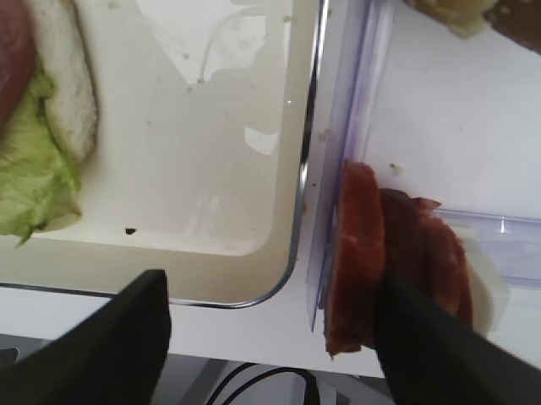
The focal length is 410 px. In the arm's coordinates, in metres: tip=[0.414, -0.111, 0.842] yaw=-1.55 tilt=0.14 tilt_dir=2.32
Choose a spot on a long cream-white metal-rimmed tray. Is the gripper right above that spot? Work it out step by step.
Long cream-white metal-rimmed tray: at (201, 80)
Where the gripper would land: (288, 193)
Gap right in the image ≈ -0.035 m
Gap up in the image ≈ 0.048 m
Image right, in the arm's axes = (cos(yaw), sin(yaw)) = (cos(-1.55), sin(-1.55)) = (0.021, -1.000)
Image up, in the arm's axes = (-sin(yaw), cos(yaw)) = (1.000, 0.021)
Move = gap right * image right + gap up * image up = -0.035 * (0.021, -1.000) + 0.048 * (1.000, 0.021) = (0.047, 0.036) m
Target = tip + move = (0.414, -0.111) + (0.047, 0.036) = (0.461, -0.075) m
Distance to move = sqrt(0.047^2 + 0.036^2) = 0.059 m
Lined up (within 0.02 m)? 0.059 >= 0.02, so no
